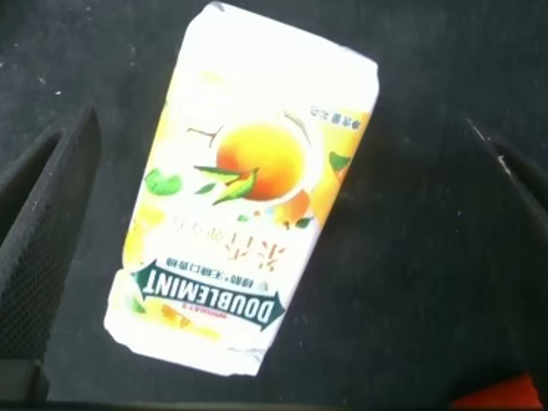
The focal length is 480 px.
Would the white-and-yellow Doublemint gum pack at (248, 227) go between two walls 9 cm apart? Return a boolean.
true
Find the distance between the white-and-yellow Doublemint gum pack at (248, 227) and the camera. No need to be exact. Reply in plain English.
Estimated at 10 cm.
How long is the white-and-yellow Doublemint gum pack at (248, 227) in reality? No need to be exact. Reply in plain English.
around 8 cm
